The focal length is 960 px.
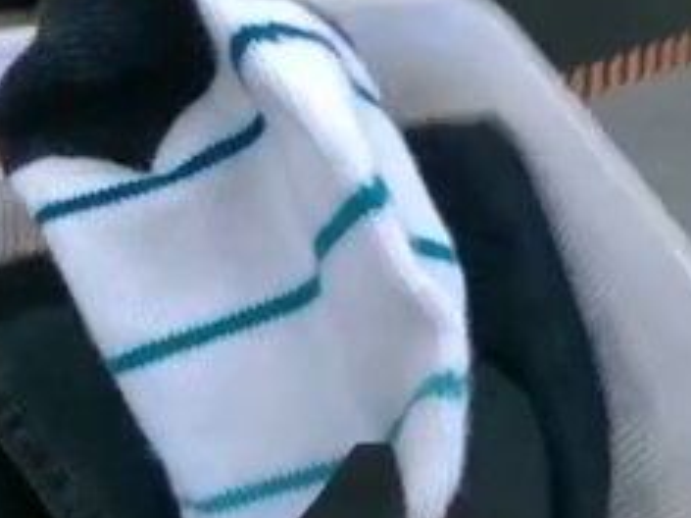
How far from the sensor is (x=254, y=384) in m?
0.124

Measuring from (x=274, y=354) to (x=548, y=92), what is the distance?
23.9 cm

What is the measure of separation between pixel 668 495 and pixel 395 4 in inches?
7.57

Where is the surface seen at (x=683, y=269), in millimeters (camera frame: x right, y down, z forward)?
(108, 4, 311)

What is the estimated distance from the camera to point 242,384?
0.410 ft

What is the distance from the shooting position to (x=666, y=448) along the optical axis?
0.319m

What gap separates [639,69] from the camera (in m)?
1.914

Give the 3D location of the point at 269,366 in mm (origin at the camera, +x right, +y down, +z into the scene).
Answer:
(-10, 14, 124)

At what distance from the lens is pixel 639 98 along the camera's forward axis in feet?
6.074

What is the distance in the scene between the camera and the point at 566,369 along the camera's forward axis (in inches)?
11.81

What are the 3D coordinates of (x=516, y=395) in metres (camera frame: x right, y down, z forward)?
(0.052, 0.042, 0.292)

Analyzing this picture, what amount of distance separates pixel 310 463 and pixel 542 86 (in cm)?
24.5

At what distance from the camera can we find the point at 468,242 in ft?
1.037

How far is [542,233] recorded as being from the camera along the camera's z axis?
1.060ft

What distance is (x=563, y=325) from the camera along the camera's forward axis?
30.4 cm
